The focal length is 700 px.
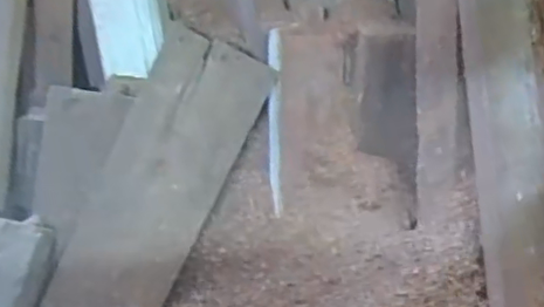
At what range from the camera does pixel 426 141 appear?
1.118 m

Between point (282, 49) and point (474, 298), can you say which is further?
point (282, 49)

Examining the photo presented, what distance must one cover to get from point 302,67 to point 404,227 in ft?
1.117

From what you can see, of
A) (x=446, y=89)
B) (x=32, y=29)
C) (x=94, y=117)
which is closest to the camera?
(x=446, y=89)

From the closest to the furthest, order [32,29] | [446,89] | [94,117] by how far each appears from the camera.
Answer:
[446,89] → [94,117] → [32,29]

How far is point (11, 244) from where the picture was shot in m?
1.223

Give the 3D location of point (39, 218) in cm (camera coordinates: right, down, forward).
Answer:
(-39.4, 11.1, 122.3)

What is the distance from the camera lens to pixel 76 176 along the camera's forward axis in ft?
3.966

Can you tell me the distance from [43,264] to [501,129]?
78.7cm

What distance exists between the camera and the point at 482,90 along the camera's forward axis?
41.24 inches

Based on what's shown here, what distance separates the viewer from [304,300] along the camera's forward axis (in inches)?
48.54

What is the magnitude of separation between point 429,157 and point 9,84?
786 mm

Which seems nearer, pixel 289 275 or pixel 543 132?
pixel 543 132

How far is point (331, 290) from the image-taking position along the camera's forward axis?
1225 millimetres

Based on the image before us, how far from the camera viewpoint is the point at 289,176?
129.6 centimetres

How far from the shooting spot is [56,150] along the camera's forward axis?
47.83 inches

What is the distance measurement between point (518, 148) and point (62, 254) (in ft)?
2.544

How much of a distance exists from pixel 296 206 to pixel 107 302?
371 millimetres

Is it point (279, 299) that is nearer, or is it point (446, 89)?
point (446, 89)

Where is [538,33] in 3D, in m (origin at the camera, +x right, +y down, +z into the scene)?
(0.414, -0.187, 1.070)

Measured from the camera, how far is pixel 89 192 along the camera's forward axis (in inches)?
47.60

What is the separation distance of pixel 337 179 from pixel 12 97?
2.057 feet

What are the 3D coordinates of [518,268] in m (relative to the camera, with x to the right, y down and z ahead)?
(0.399, 0.186, 1.104)
